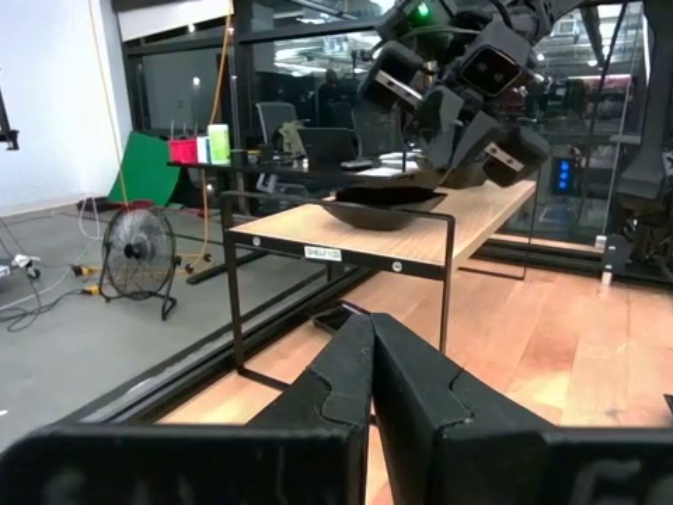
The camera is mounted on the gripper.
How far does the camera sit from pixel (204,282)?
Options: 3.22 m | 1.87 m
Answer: 3.22 m
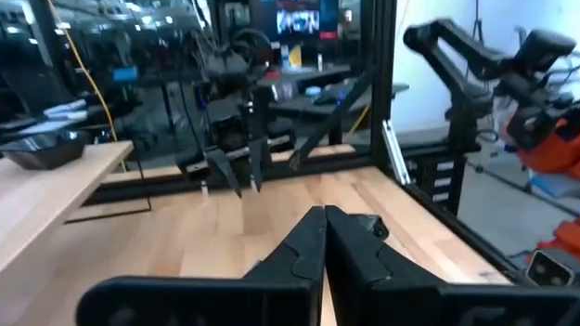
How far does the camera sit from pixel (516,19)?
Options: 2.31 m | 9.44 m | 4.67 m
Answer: 2.31 m
